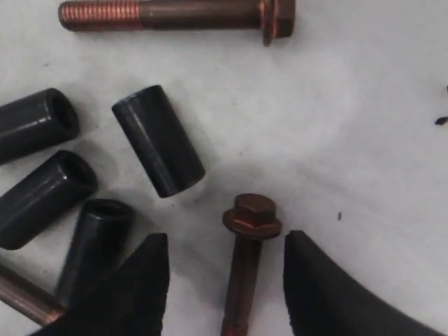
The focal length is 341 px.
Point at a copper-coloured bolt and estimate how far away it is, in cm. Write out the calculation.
Position in the image: (246, 266)
Edges: (250, 310), (252, 194)
Span in the image = √((252 - 250)² + (310 - 194)²) = 116 px
Physical span ≈ 4.6 cm
Depth = focal length × physical span / span in the image = 341 × 4.6 / 116 = 13.5 cm
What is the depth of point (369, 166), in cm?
13.2
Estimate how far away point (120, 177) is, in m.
0.130
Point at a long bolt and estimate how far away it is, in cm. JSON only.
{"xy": [176, 14], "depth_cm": 11.2}
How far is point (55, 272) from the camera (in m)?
0.136
